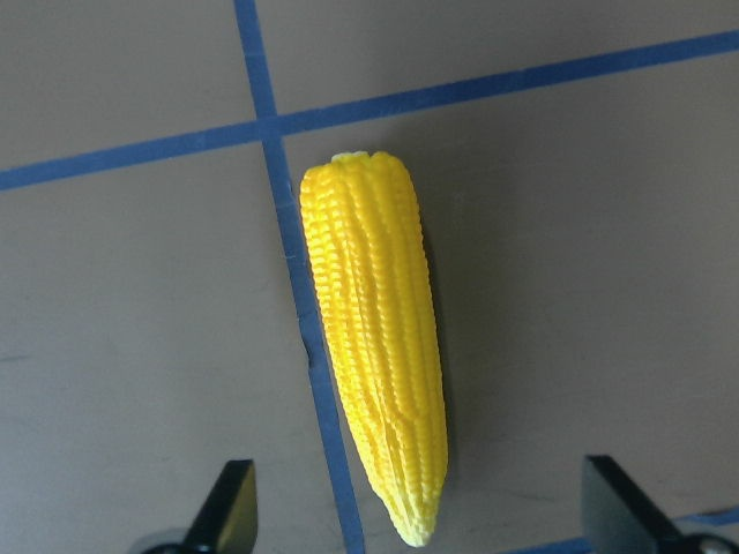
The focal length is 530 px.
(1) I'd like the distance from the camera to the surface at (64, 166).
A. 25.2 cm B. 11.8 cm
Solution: A
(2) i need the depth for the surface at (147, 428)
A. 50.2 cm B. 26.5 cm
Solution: B
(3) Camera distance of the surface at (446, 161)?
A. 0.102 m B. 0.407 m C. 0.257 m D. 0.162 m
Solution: C
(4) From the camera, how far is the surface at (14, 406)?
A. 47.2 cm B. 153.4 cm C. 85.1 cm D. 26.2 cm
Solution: D
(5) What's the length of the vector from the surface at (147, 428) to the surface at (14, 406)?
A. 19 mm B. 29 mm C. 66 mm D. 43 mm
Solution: C
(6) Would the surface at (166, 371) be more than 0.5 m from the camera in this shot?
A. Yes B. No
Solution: B
